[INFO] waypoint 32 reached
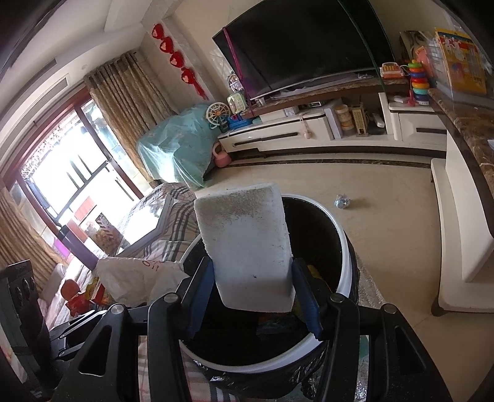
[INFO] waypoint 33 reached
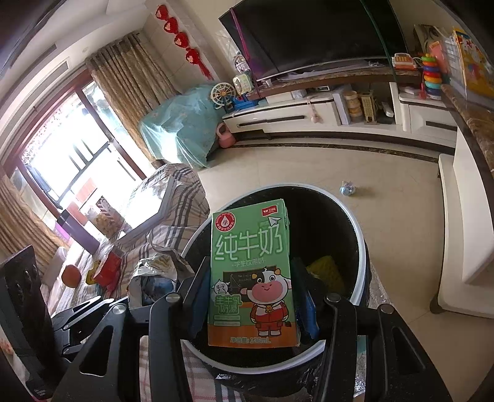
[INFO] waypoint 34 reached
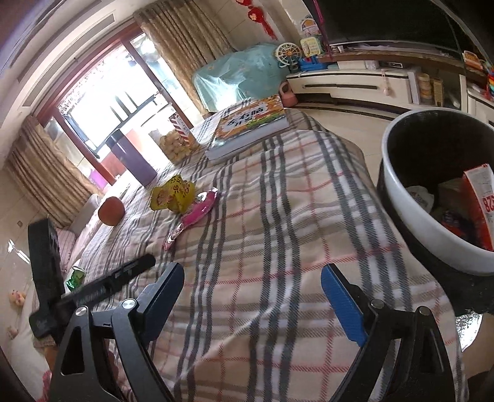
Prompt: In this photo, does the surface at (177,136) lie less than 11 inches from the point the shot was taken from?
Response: no

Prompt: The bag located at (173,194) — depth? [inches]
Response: 10.3 inches

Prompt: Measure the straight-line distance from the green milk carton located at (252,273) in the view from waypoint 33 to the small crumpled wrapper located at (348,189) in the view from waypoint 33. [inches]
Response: 32.1 inches

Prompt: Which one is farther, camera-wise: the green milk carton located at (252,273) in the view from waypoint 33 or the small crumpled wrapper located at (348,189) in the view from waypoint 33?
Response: the small crumpled wrapper

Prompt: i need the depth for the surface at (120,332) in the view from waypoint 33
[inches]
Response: 1.9 inches

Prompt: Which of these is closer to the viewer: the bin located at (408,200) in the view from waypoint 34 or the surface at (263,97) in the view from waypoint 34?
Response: the bin located at (408,200) in the view from waypoint 34

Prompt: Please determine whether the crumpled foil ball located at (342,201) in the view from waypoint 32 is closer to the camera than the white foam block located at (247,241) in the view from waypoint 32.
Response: no

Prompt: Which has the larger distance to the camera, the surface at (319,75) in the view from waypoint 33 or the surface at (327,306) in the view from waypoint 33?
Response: the surface at (319,75) in the view from waypoint 33

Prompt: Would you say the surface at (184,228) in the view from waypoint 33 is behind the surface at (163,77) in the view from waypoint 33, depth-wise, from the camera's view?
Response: no

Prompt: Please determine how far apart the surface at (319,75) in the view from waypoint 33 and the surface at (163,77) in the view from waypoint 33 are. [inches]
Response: 90.6 inches

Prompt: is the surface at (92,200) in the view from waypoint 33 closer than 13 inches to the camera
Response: no

